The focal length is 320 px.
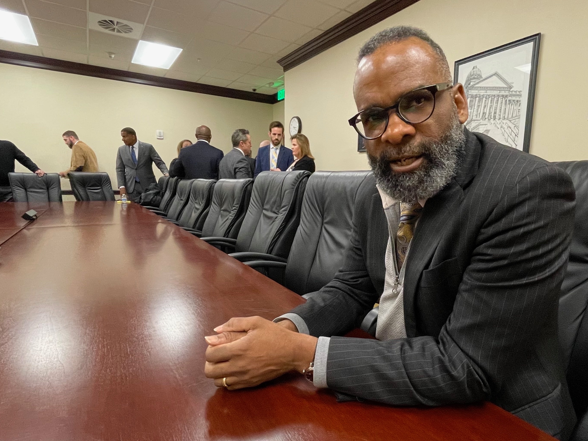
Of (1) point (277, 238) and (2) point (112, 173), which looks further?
(2) point (112, 173)

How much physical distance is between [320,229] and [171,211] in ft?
9.63

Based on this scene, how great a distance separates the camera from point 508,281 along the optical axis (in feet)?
1.84

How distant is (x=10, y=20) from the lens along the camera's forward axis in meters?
3.95

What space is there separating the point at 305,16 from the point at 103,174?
12.0 feet

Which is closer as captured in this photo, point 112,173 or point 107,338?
point 107,338

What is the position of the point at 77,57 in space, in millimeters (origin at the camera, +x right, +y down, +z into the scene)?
(-3544, -2671, 5178)

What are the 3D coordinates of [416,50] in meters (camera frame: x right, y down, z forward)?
(0.26, -0.37, 0.71)

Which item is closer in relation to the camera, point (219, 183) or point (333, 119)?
point (219, 183)

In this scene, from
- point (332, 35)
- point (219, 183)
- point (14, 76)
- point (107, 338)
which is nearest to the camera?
point (107, 338)

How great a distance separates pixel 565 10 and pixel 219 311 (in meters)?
3.03

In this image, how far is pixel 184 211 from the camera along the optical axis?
3621mm

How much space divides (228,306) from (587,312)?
874 mm

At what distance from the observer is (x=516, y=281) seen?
55 cm

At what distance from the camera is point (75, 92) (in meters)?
5.53

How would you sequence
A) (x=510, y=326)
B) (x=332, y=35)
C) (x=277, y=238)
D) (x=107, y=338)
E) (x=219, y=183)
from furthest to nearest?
(x=332, y=35) > (x=219, y=183) > (x=277, y=238) > (x=107, y=338) > (x=510, y=326)

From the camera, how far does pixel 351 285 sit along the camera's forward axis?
3.03 ft

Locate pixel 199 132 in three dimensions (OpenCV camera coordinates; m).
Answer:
(-1.35, -1.25, 4.54)

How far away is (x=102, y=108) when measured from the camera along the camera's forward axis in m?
5.79

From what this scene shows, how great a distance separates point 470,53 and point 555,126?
100 centimetres

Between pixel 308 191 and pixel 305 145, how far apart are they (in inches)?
81.0

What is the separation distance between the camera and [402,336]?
774 millimetres

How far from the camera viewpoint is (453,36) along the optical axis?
300 cm
